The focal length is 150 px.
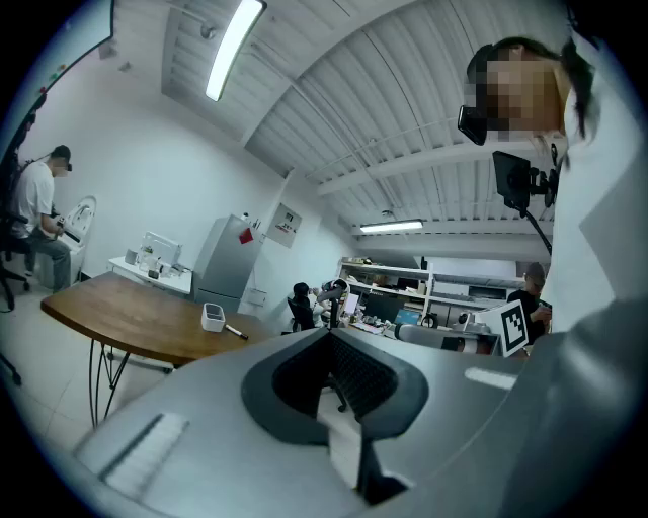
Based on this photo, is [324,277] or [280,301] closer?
[280,301]

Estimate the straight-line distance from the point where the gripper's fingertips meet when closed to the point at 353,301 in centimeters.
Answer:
271.1

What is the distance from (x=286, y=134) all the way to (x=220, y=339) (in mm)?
2492

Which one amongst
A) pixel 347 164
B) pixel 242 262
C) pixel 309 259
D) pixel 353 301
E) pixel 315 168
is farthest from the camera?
pixel 309 259

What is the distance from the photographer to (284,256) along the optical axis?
240.5 cm

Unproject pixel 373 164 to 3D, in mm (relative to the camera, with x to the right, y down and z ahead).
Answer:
(681, -1321, 1959)

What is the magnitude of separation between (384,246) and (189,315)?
390.2 centimetres

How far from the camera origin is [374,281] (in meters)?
3.176

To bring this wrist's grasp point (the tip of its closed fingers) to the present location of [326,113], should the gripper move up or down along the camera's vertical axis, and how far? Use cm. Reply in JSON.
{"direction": "up", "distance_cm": 172.5}

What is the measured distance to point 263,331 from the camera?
2.808 feet

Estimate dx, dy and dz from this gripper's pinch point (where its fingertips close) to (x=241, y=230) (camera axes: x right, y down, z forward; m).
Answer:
(-0.940, -0.338, 1.443)

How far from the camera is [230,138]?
1.788m

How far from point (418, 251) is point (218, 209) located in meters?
3.964

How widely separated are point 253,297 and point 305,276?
3.672ft

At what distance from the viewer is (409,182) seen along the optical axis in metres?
2.043

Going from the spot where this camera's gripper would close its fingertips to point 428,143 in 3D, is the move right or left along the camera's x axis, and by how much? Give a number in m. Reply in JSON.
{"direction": "right", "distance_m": 1.191}

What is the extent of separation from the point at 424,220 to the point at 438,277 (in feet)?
3.866

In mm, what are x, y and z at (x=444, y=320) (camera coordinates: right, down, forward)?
(2923, 1585, 3028)

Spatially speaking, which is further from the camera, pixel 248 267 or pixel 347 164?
pixel 347 164

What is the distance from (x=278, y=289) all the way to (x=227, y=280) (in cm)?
98.6

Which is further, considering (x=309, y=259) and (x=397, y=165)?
(x=309, y=259)

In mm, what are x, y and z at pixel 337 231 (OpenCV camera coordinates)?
(285, -595, 3630)

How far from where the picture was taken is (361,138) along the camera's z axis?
1.633 meters

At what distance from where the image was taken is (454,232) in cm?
253.9

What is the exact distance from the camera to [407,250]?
3.362m

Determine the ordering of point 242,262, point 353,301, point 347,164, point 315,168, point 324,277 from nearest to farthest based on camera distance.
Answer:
1. point 242,262
2. point 347,164
3. point 315,168
4. point 353,301
5. point 324,277

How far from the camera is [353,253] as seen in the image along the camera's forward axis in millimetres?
4197
